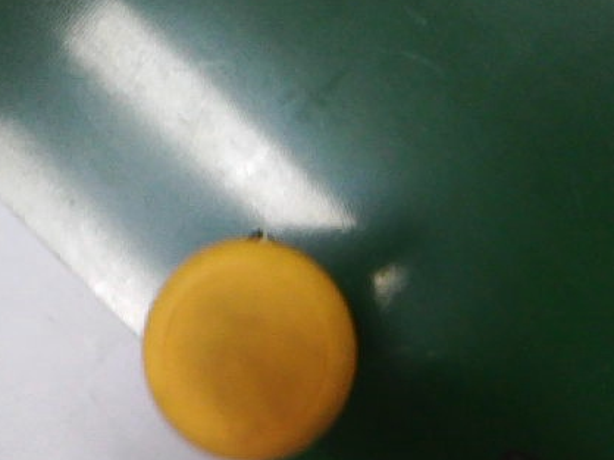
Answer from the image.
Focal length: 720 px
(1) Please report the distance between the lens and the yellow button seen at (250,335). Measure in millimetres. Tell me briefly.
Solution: Roughly 135 mm from the viewpoint.
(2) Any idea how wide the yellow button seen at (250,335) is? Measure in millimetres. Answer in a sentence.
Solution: My estimate is 42 mm.
